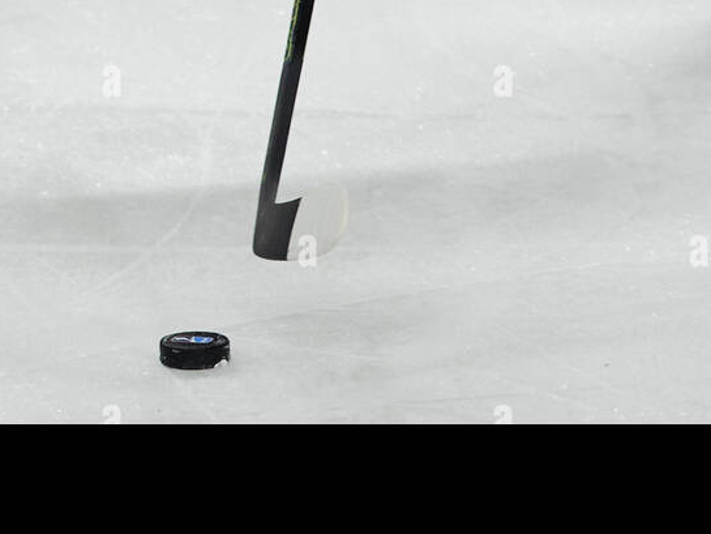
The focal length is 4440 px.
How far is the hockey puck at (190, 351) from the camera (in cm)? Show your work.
Endpoints: (158, 351), (230, 351)
Real span ≈ 6.3 cm
Span in pixels = 230 - 158 = 72 px
Depth = focal length · real span / span in pixels = 4440 · 6.3 / 72 = 388.5 cm
